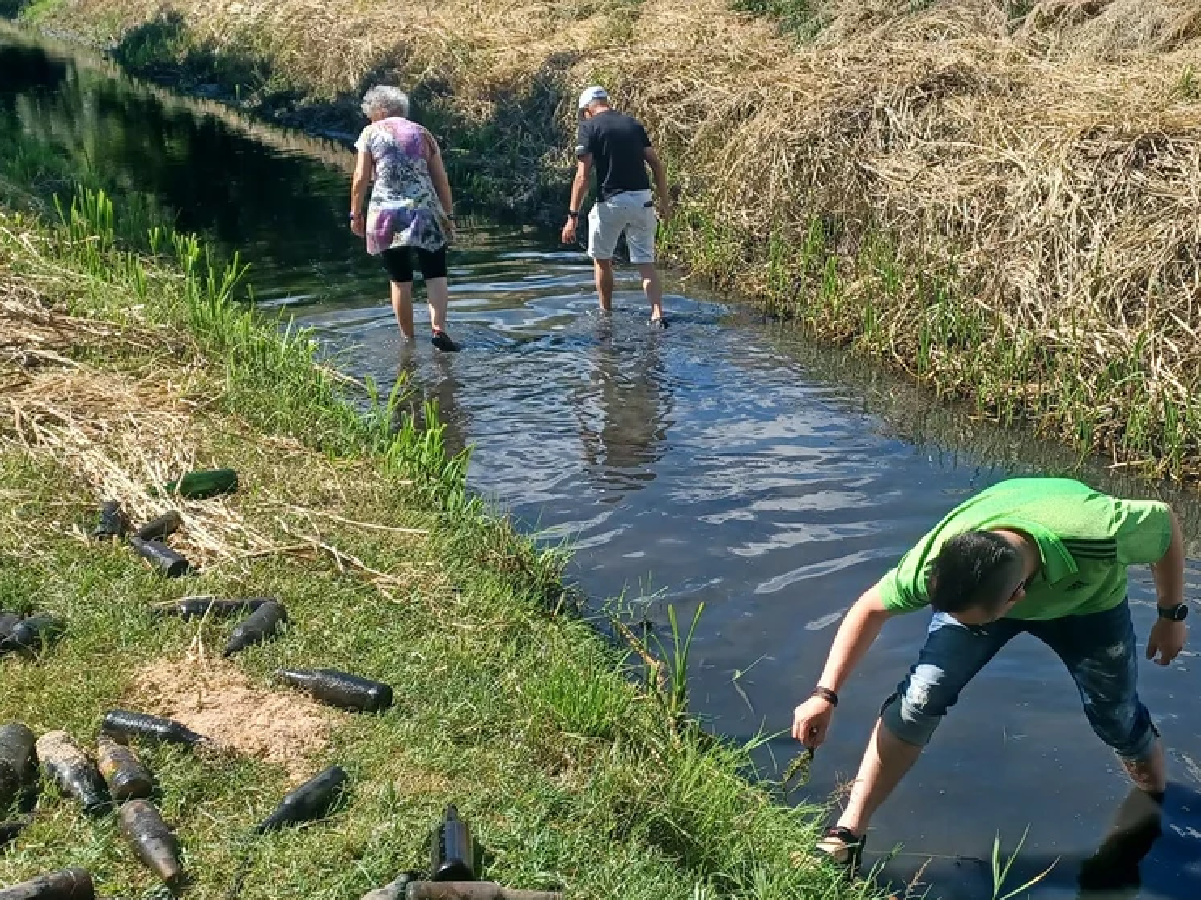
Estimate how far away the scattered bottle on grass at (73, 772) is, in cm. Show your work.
Edges: (41, 735), (106, 810)
Actual size ~ 28.2 cm
Size in the image = sqrt((106 - 41)**2 + (810 - 735)**2) = 99 px
Focal length ~ 1490 px
Distance = focal length * actual size / size in the image = 1490 * 28.2 / 99 = 424.4 cm
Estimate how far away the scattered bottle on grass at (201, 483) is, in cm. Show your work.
Edges: (164, 487), (239, 481)
Actual size ~ 32.7 cm
Size in the image = sqrt((239 - 164)**2 + (487 - 481)**2) = 75 px
Distance = focal length * actual size / size in the image = 1490 * 32.7 / 75 = 649.6 cm
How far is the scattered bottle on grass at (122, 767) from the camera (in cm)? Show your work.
Edges: (104, 733), (135, 799)
Actual size ~ 20.8 cm
Size in the image = sqrt((135 - 104)**2 + (799 - 733)**2) = 73 px
Distance = focal length * actual size / size in the image = 1490 * 20.8 / 73 = 424.5 cm
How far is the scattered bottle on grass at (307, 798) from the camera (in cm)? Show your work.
Edges: (258, 831), (347, 772)
Actual size ~ 30.3 cm
Size in the image = sqrt((347 - 258)**2 + (831 - 772)**2) = 107 px
Distance = focal length * actual size / size in the image = 1490 * 30.3 / 107 = 421.9 cm
